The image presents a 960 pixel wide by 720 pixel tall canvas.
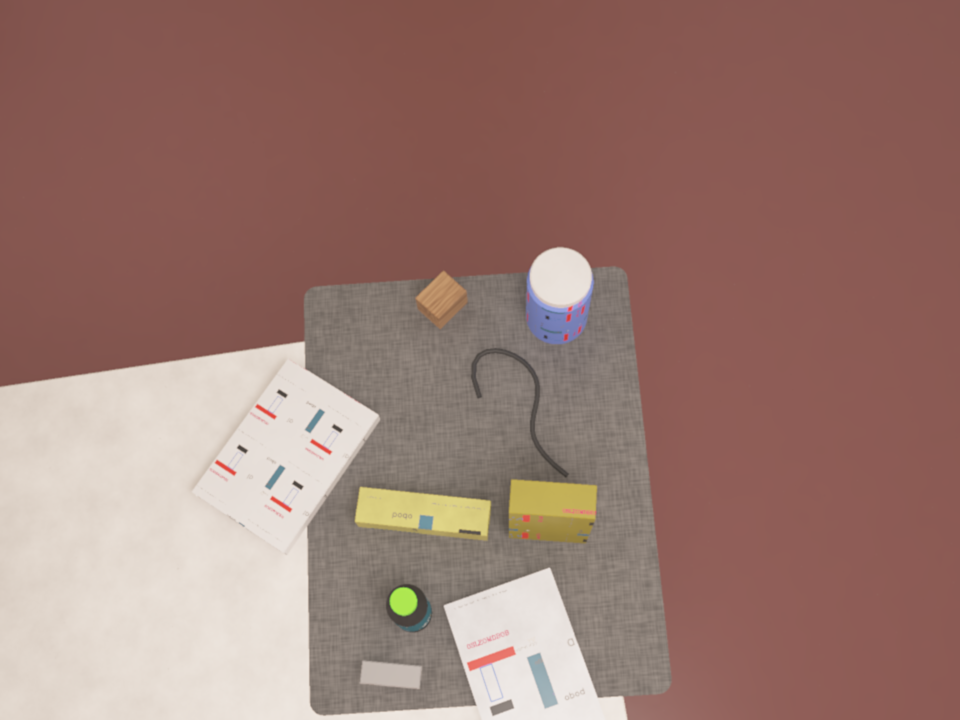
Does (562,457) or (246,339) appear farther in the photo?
(246,339)

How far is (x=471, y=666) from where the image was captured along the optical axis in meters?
1.386

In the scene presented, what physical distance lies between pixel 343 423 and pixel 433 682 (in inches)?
13.67

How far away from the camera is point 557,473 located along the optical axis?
1474 mm

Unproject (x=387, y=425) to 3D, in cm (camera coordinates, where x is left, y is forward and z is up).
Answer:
(12.3, 150.0, -8.7)

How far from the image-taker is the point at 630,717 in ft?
7.240

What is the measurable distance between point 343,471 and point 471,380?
208 mm

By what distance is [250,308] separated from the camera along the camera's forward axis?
8.187ft

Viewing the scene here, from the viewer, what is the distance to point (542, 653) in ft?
4.557

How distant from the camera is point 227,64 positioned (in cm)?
269.2

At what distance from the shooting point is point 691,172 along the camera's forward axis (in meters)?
2.570

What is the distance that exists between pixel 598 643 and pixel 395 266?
128.9 centimetres

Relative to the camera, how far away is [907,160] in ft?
8.417

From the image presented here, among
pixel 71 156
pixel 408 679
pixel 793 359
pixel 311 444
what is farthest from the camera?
pixel 71 156

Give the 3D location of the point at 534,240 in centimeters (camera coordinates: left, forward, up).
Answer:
(-12.2, 252.8, 26.7)

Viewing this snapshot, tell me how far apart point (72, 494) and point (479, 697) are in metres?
0.592

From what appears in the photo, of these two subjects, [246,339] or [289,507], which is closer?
[289,507]
